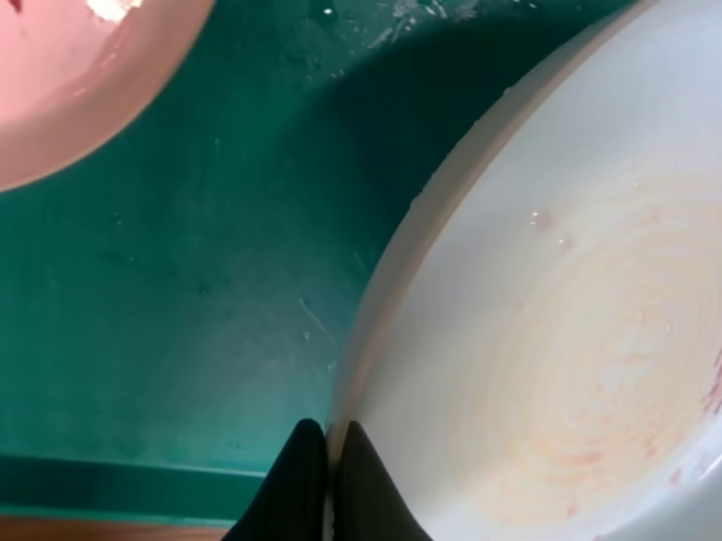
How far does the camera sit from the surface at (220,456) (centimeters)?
19.8
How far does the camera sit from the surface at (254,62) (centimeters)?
14.0
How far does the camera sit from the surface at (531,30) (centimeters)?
14.9
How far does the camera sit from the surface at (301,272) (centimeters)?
16.9
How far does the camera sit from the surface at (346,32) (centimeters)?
14.1
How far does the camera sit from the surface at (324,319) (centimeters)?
17.8
